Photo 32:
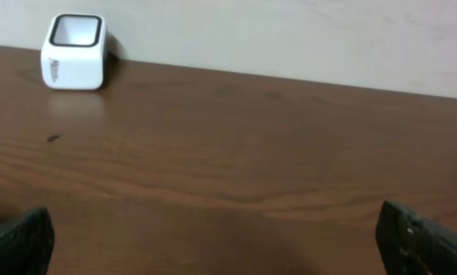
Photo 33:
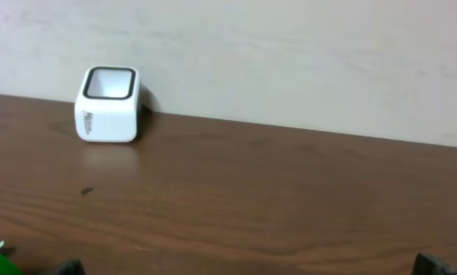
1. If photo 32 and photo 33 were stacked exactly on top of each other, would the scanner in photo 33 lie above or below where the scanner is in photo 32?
below
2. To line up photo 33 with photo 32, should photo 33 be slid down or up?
up
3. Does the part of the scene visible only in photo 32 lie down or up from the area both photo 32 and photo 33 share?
down
